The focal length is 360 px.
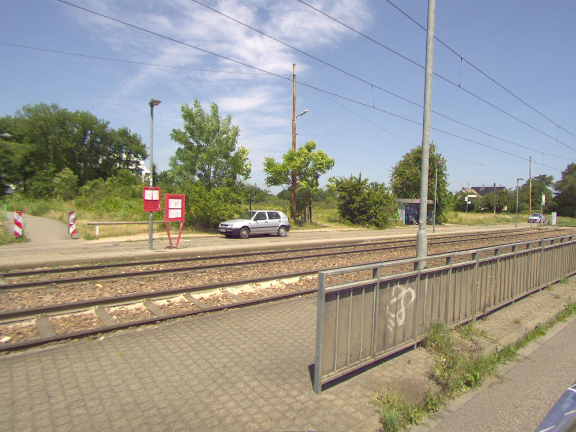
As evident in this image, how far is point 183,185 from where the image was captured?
18.9 metres

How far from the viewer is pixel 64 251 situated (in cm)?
1188

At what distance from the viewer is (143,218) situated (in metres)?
21.7

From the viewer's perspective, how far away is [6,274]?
7.70 meters

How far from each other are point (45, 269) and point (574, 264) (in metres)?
12.1

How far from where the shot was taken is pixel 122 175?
2086 inches

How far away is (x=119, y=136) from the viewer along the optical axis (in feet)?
200

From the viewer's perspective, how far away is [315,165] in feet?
81.5

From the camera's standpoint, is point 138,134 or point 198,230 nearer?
point 198,230

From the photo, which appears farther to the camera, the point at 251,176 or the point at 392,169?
the point at 392,169

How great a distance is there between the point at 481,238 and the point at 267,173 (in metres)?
14.7

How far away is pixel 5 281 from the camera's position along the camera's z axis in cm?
743

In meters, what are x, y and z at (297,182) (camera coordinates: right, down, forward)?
(0.73, -2.30, 25.52)

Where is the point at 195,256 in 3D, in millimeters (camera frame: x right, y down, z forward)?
(-2799, 1176, 10916)

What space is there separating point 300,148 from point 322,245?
12.0 metres

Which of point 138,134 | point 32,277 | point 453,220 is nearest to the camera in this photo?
point 32,277

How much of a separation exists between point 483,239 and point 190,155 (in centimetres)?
1668

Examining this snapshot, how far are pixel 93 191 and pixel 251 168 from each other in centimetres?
3394

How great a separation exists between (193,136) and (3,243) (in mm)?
10348

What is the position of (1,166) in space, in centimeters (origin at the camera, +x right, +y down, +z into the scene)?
(-5498, -906, 6932)

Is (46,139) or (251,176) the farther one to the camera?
(46,139)

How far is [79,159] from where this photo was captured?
56859 millimetres

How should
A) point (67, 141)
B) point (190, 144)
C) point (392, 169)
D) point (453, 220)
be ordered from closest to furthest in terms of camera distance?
point (190, 144)
point (392, 169)
point (453, 220)
point (67, 141)
